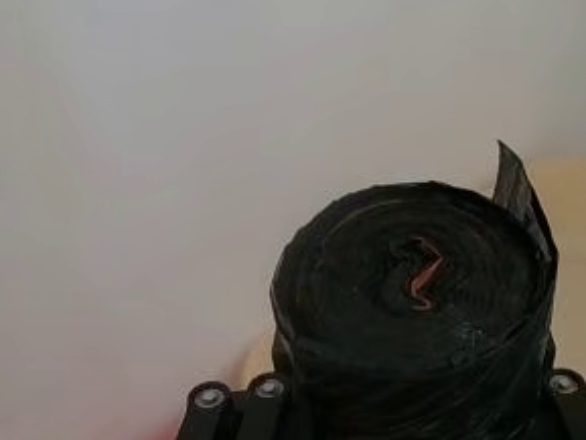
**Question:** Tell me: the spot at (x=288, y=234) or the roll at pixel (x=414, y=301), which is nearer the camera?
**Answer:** the roll at pixel (x=414, y=301)

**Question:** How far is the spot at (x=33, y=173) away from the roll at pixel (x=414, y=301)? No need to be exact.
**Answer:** about 22 cm

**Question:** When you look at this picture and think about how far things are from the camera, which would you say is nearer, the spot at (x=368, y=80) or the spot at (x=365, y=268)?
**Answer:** the spot at (x=365, y=268)

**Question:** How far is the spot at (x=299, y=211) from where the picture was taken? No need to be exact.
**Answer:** about 46 cm

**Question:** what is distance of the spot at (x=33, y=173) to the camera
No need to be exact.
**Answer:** about 32 cm

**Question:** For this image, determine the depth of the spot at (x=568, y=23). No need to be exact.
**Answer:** about 59 cm

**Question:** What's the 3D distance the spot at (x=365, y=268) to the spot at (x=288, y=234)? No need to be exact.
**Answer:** about 30 cm

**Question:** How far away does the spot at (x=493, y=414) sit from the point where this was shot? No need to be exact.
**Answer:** about 14 cm

